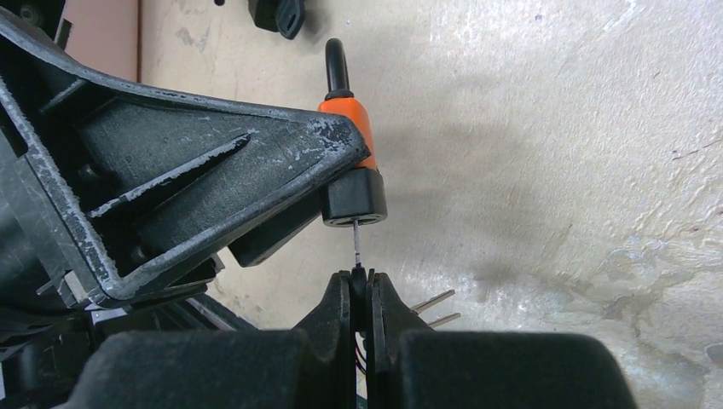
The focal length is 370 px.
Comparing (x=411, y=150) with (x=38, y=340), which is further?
(x=38, y=340)

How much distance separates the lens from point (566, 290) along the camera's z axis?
0.159 metres

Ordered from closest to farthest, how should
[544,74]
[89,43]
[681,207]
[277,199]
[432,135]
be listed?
[277,199] < [681,207] < [544,74] < [432,135] < [89,43]

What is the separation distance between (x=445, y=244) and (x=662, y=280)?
0.092 meters

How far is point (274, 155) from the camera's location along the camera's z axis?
11.5cm

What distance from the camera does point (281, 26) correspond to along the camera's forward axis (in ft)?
0.797

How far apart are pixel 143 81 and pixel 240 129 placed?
0.428m

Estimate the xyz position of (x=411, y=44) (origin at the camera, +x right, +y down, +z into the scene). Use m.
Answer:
(0.023, -0.090, 0.201)

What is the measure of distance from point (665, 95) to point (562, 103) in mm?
35

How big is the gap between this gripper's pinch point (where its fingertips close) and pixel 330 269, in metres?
0.111

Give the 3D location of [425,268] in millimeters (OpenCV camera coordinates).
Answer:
(31, 33, 206)

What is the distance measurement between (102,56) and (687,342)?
54.9cm

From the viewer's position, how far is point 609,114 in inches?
5.70

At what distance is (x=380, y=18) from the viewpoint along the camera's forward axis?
213 millimetres

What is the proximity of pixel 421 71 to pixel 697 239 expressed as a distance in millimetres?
140

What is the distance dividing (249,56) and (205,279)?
220mm

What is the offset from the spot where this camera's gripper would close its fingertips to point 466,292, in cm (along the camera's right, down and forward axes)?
(5.3, 1.7, 4.2)

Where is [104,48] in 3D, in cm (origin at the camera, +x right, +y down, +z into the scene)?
(-29.8, -18.2, 41.2)

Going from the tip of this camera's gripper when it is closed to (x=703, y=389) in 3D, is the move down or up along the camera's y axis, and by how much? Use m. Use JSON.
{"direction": "down", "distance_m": 0.039}

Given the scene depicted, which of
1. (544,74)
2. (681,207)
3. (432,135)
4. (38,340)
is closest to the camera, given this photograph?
(681,207)

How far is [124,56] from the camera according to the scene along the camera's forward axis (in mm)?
432

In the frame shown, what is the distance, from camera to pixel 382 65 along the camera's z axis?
21.5 cm

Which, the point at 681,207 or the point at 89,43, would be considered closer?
the point at 681,207

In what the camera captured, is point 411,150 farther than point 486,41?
Yes

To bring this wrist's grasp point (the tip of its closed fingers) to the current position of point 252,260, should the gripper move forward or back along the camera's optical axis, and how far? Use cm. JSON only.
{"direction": "forward", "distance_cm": 2.5}

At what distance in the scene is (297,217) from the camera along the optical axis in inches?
6.41

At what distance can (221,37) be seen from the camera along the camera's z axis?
0.327 metres
